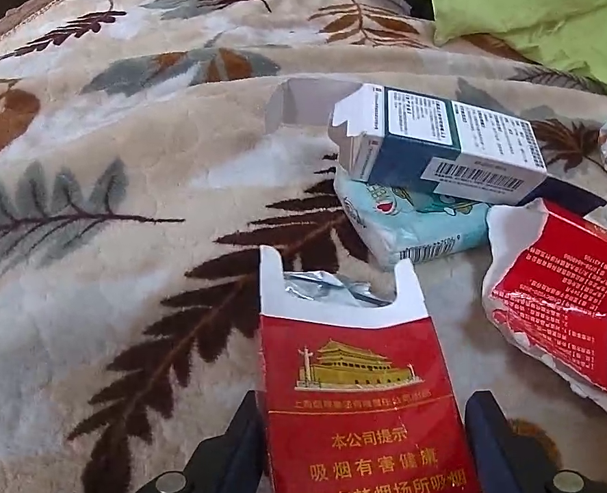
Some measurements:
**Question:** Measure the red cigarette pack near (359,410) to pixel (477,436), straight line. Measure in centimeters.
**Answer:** 3.1

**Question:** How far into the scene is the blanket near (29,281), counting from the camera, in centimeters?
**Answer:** 14.6

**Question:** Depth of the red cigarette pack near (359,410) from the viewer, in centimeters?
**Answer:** 10.2

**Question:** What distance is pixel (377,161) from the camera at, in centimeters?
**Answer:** 15.9

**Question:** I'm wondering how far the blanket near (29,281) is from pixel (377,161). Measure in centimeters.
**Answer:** 14.9

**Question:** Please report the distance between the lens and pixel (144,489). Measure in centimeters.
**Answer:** 7.2

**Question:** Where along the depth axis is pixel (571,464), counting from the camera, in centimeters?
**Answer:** 11.5

